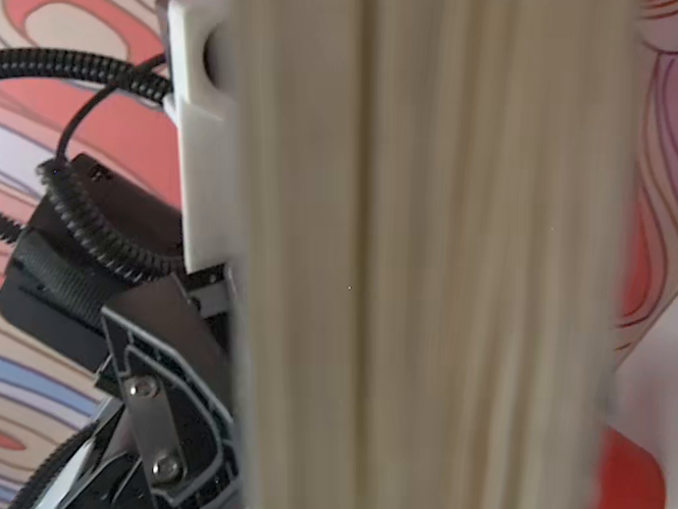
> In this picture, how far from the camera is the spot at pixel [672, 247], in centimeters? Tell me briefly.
Maybe 69.4 cm.
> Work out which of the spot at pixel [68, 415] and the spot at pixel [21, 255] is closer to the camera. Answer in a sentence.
It looks like the spot at pixel [21, 255] is nearer.
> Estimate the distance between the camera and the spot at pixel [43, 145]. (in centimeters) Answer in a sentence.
It's about 59.9 cm away.
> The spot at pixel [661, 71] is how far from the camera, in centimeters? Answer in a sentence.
The spot at pixel [661, 71] sits about 64.1 cm away.
